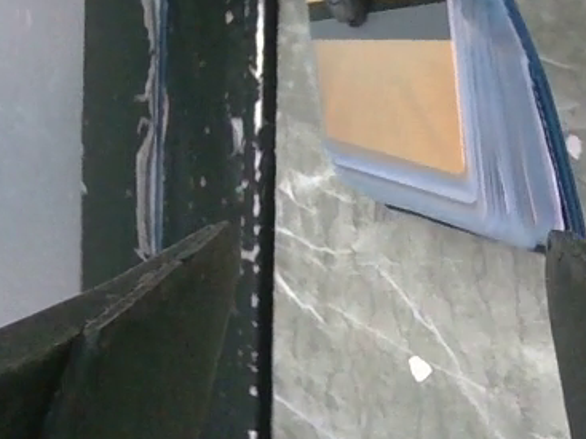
Operator: Pixel (91,235) — depth?
Robot: 38 centimetres.
Operator: is pixel (126,125) closer than 30 centimetres to the camera
(yes/no)
Robot: No.
Operator: Where along the depth axis is pixel (521,221), counting from the camera?
Robot: 18 centimetres.
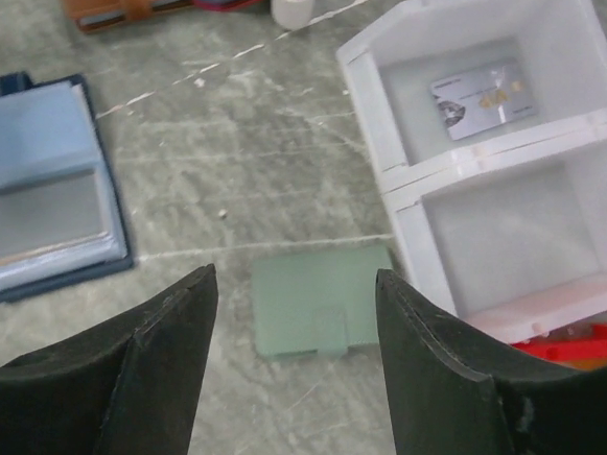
Operator: Pixel (369,213) — depth?
Robot: 37 centimetres.
Operator: is pixel (416,206) closer than 21 centimetres to the camera
(yes/no)
Robot: No.
Operator: Where along the depth axis is pixel (470,93), counting from the camera?
Robot: 39 centimetres.
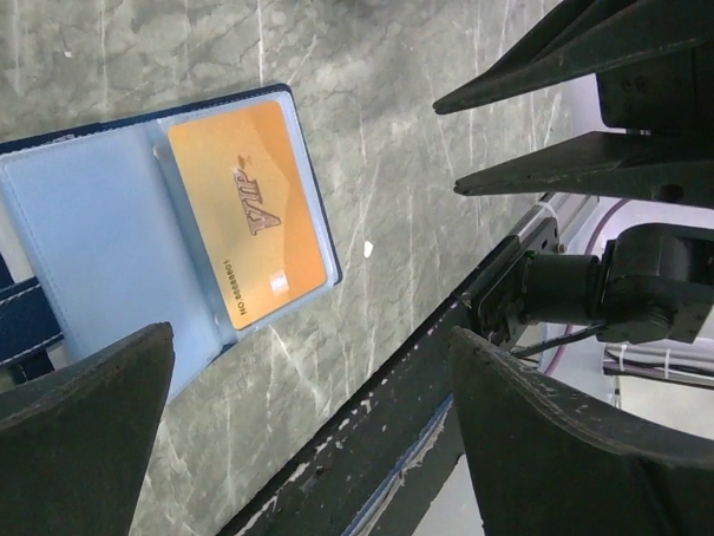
Operator: Pixel (525,85) — depth?
Robot: 20 centimetres.
Operator: is pixel (247,495) closer than 10 centimetres to the camera
(yes/no)
Robot: No.
Operator: Where along the depth axis is pixel (299,259), counting from the camera?
Robot: 23 centimetres.
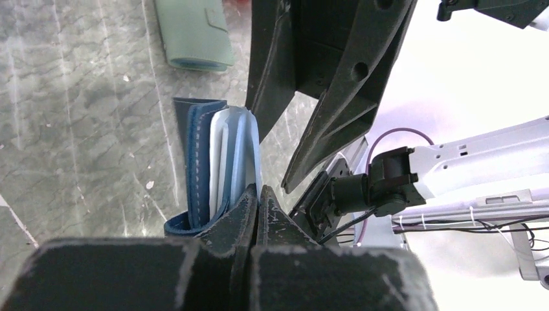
Operator: Pixel (344,25) — depth?
Robot: 16 centimetres.
Operator: is pixel (507,206) closer than 100 centimetres to the camera
(yes/no)
Robot: Yes.
Operator: Where along the depth axis is pixel (71,43), counting from the camera?
Robot: 21 centimetres.
